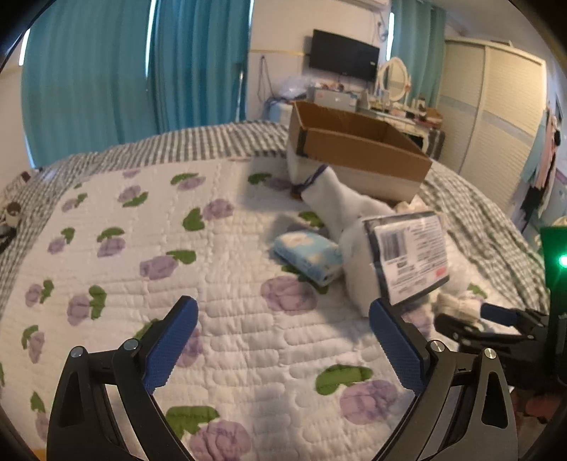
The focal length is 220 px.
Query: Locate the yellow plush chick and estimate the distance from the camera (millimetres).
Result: not in this picture
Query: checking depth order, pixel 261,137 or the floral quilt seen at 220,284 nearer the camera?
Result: the floral quilt seen at 220,284
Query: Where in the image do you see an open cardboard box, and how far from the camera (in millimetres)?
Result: 358,153, 259 millimetres
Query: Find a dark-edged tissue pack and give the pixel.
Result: 408,255
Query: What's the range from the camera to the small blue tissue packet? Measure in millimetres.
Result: ~205 millimetres
